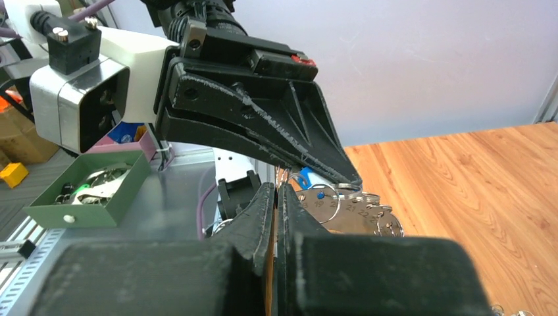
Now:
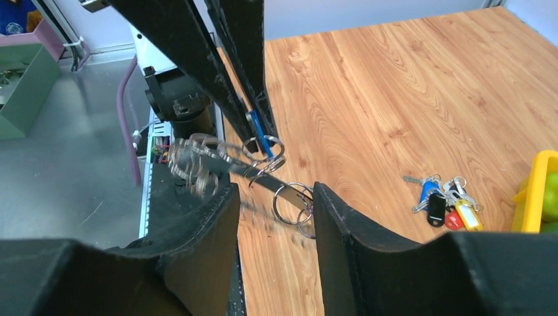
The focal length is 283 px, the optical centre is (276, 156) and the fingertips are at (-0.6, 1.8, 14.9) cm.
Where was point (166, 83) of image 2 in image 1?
[234, 194]
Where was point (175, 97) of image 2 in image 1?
[239, 203]
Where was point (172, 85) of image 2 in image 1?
[239, 195]
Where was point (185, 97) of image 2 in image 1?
[247, 202]
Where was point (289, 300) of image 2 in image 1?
out of view
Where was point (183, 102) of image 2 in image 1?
[244, 205]
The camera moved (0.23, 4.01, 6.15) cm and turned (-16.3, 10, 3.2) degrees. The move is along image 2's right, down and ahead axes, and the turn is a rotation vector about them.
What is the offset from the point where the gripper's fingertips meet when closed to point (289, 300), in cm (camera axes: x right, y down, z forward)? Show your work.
Match in image 1: out of view, so can't triangulate
Depth ≈ 33.4 cm
Right of the camera = (x − centre x) × depth / focal length = (289 − 276) × 33.4 / 283 = 1.5 cm
Down from the camera = (y − centre y) × depth / focal length = (300 − 156) × 33.4 / 283 = 17.0 cm
From the fingertips = (right, down, depth) − fingertips = (1.5, 17.0, 33.4) − (-0.6, 1.8, 14.9) = (2.1, 15.2, 18.5) cm
Between the fingers? no
